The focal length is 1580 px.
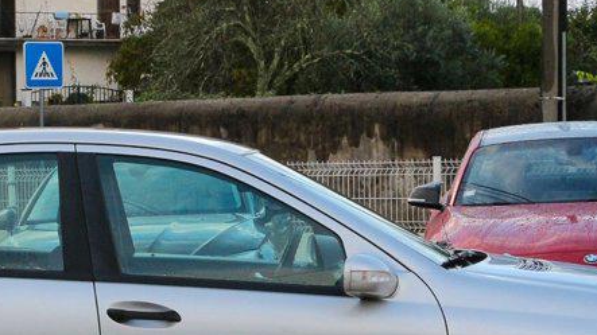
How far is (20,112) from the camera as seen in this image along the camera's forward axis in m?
28.0

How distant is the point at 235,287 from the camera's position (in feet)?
17.2

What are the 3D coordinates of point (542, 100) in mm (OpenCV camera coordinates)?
(3015, -832, 19926)

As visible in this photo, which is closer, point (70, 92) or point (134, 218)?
point (134, 218)

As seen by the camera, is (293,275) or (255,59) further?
(255,59)

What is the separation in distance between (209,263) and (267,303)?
25 cm

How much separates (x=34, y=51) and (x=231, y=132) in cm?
631

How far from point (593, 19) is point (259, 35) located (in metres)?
7.82

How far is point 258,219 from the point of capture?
5.34m

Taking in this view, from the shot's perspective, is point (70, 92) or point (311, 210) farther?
point (70, 92)

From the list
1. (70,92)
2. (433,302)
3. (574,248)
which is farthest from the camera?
(70,92)

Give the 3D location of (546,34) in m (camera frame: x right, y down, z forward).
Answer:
(3.03, -1.63, 19.75)

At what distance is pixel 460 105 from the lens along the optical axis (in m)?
22.8

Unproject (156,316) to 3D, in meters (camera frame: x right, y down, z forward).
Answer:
(-0.46, 0.49, 5.14)

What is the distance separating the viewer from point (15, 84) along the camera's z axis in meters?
57.9

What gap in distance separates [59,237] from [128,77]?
4321 cm

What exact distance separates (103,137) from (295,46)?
29.3 metres

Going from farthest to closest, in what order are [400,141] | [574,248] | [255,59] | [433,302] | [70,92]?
1. [70,92]
2. [255,59]
3. [400,141]
4. [574,248]
5. [433,302]

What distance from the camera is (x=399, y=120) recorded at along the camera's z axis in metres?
23.3

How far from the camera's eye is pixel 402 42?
115ft

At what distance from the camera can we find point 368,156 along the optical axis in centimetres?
2361

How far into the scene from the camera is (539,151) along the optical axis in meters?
10.8

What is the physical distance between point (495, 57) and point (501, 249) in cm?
2905
